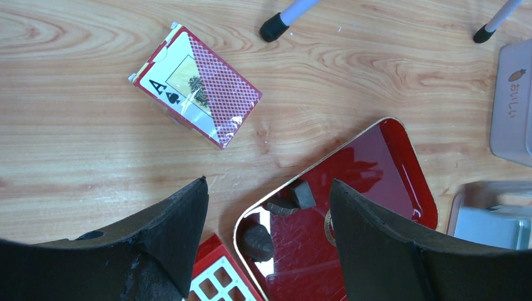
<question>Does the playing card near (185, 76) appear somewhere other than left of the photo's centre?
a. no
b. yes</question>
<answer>a</answer>
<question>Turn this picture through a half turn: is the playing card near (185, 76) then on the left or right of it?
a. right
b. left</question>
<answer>a</answer>
